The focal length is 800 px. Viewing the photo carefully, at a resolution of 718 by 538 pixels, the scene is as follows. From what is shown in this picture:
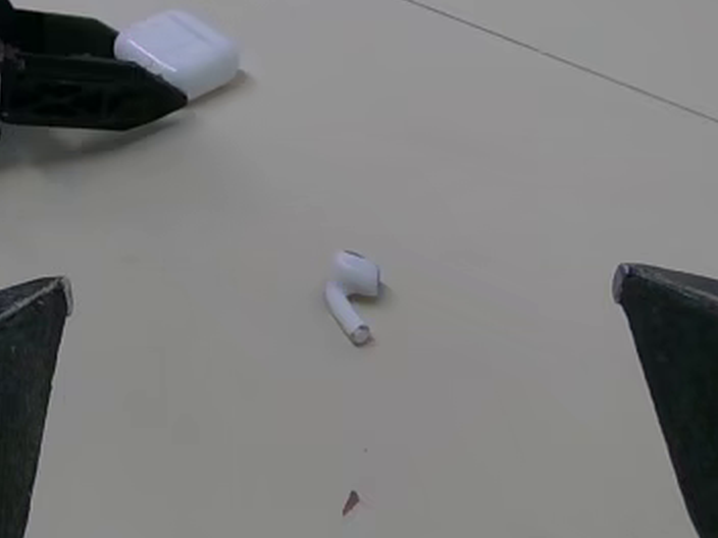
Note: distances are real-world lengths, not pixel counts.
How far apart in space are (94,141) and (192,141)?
43 millimetres

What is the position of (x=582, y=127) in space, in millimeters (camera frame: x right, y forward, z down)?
(91, 333, -59)

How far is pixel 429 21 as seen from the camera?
411 millimetres

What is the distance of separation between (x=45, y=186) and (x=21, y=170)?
0.059 feet

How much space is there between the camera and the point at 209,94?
0.358 meters

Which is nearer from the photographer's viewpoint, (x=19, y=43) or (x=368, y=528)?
(x=368, y=528)

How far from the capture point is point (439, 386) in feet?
0.757

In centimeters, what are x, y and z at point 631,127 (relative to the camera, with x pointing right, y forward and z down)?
(11.1, 33.2, -5.9)

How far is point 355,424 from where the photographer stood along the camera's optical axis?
8.68 inches

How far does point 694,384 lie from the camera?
9.0 centimetres

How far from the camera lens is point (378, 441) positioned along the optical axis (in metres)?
0.217

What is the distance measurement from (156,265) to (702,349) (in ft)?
0.687

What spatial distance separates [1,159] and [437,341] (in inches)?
7.85

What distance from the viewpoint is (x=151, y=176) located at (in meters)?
0.309

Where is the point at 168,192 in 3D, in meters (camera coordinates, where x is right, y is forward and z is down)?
(-0.074, 0.300, -0.030)

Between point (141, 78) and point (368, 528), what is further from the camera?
point (141, 78)

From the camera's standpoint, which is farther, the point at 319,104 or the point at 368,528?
the point at 319,104

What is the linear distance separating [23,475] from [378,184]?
0.756 ft

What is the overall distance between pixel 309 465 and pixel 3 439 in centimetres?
14.0

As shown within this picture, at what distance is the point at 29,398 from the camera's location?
3.40 inches

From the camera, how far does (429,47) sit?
390 millimetres
